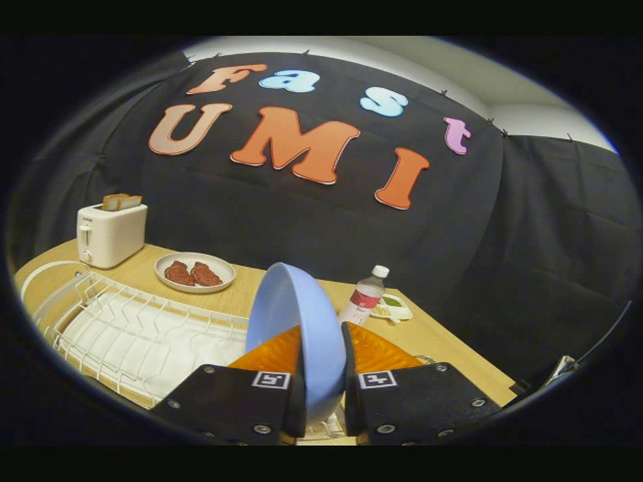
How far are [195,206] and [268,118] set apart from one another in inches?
15.73

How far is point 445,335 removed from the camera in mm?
526

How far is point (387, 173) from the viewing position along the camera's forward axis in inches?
27.51

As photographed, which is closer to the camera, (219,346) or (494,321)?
(219,346)

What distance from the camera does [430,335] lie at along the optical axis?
52.0cm

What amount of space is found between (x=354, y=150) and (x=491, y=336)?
101.5 centimetres

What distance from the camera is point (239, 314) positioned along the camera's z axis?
15.22 inches

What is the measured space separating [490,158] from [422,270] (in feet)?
2.432

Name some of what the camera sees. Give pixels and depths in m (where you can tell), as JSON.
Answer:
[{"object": "light wooden table", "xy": [241, 288], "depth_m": 0.505}, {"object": "black cloth", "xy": [301, 221], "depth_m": 0.691}, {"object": "pale wall", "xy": [541, 119]}]

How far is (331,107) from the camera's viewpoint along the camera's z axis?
0.607 meters

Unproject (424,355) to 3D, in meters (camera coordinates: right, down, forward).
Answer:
(0.242, 0.303, 0.403)

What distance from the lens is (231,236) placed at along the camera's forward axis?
26.10 inches

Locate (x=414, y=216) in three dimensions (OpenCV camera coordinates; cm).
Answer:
(34.3, -10.6, 75.7)

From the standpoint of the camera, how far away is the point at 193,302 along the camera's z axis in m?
0.368

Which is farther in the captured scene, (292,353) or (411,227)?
(411,227)

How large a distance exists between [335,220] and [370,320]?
0.370m

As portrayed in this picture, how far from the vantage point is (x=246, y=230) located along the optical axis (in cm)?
66.7
